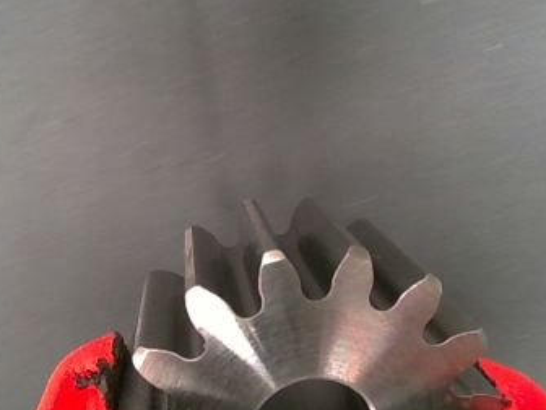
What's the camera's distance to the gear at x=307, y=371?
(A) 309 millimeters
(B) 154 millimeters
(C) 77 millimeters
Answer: C
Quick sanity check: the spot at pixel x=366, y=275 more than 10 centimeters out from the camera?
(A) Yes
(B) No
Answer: B
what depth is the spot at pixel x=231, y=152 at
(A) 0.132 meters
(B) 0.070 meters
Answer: A
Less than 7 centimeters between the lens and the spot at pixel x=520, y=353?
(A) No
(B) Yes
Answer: A
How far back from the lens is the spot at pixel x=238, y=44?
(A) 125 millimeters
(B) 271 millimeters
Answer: A
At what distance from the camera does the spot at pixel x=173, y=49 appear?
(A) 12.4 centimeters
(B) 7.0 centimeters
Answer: A
